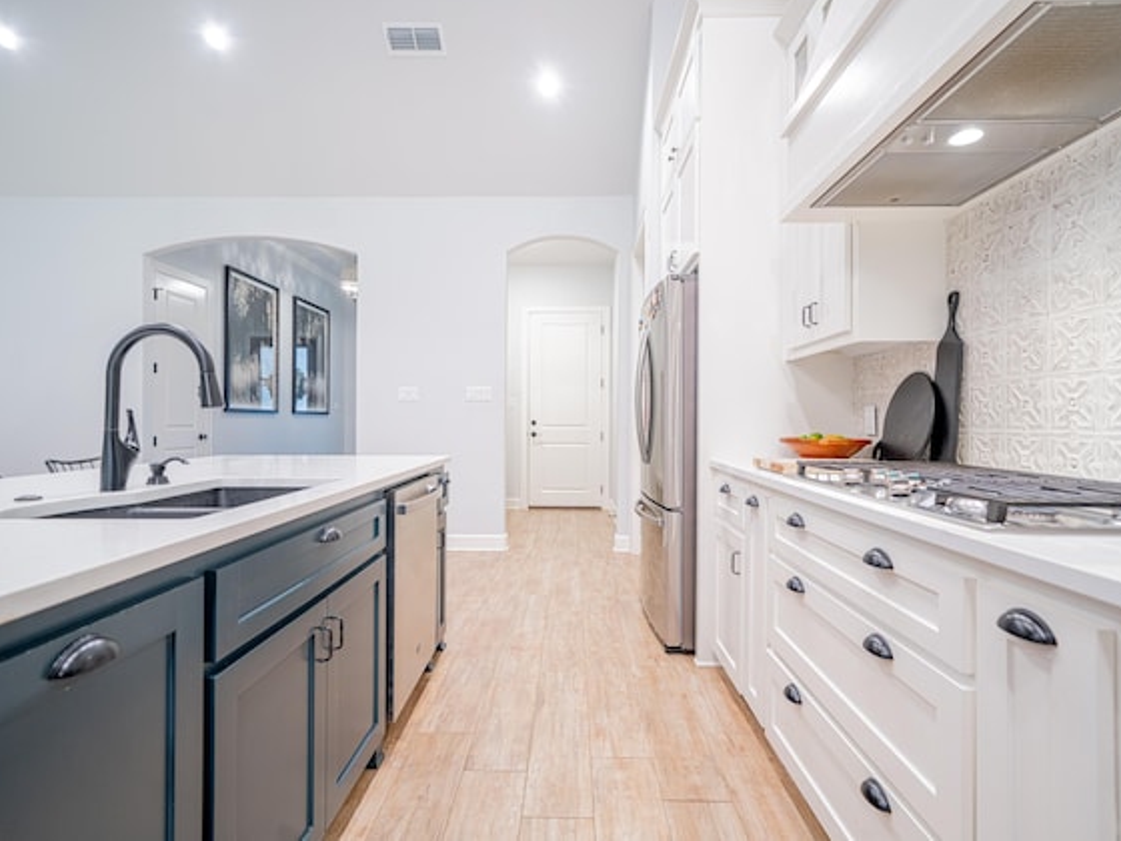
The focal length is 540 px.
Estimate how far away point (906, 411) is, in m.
1.85
